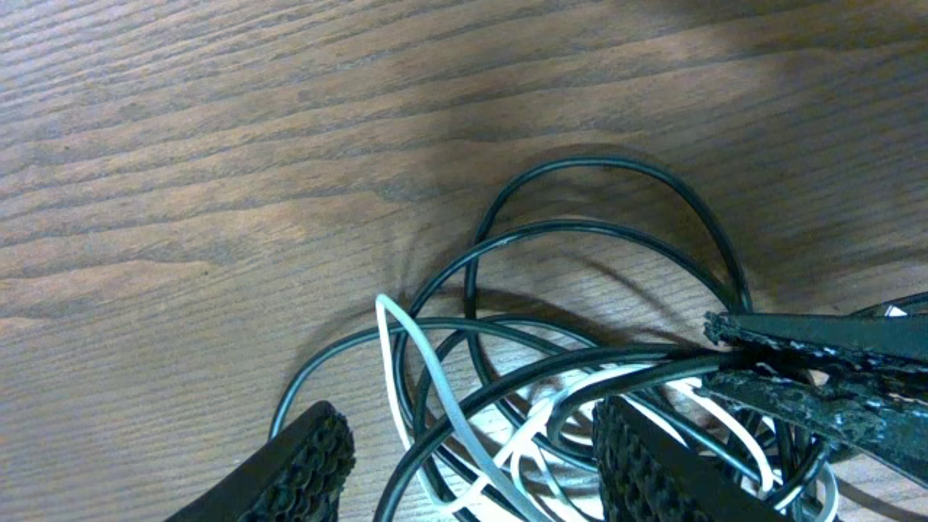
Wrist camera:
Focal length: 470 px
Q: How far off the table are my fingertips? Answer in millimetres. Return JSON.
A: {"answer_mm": 93}
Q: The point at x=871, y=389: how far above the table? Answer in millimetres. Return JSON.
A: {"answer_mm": 88}
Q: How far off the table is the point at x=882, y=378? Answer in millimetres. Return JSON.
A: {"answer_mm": 88}
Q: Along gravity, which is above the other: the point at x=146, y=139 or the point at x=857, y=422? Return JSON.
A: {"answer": "point at x=857, y=422"}
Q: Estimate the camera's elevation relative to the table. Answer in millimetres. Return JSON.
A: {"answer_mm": 187}
